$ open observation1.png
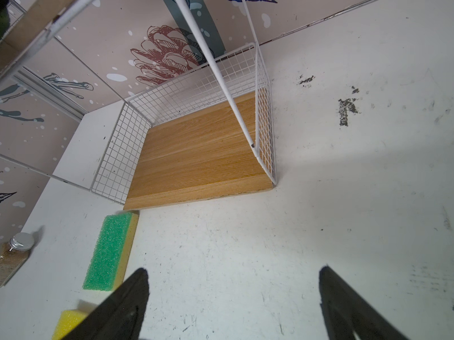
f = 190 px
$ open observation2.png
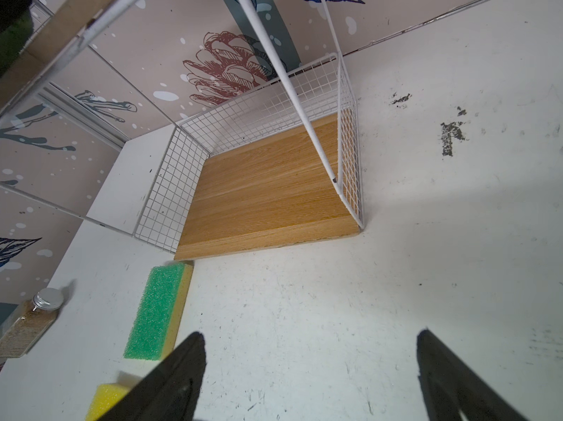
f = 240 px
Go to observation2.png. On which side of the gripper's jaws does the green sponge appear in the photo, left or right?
left
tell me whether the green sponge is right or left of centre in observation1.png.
left
